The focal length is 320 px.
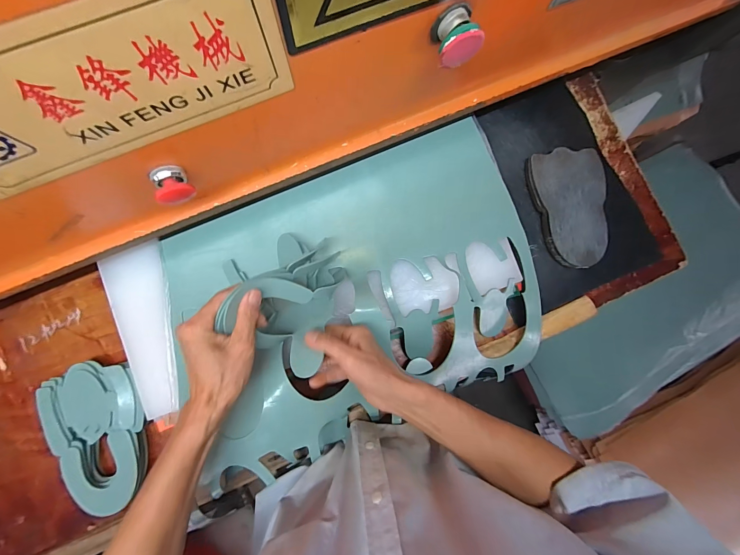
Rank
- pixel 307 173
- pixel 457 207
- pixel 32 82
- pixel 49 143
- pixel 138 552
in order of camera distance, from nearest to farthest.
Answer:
pixel 32 82
pixel 49 143
pixel 138 552
pixel 307 173
pixel 457 207

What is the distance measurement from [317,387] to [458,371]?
222 millimetres

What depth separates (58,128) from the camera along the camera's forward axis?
23.0cm

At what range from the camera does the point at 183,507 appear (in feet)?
1.026

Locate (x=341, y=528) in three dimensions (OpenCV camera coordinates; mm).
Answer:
(-27, 237, 300)

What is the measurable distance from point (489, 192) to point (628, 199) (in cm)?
26.9

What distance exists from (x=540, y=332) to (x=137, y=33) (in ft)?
1.901

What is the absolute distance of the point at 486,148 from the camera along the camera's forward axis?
0.514 metres

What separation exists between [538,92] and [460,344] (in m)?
0.478

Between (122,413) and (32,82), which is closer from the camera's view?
(32,82)

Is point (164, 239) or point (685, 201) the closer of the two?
point (164, 239)

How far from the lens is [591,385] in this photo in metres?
1.026

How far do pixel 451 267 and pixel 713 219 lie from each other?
1222 millimetres

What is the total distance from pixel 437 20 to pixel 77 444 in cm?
70.0

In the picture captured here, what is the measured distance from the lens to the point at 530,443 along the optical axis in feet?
1.151

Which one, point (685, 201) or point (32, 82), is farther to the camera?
point (685, 201)

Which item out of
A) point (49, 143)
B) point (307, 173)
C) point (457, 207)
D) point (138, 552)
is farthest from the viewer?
point (457, 207)

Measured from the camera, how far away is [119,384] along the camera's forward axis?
47.2 cm

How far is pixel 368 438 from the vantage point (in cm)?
40.5

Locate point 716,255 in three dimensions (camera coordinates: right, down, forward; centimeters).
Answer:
(119.0, -7.7, 109.6)

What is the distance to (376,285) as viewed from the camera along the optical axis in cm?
48.4

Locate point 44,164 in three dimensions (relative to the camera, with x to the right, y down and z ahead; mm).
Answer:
(-261, -91, 255)

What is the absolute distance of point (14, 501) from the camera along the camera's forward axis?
48.7 centimetres
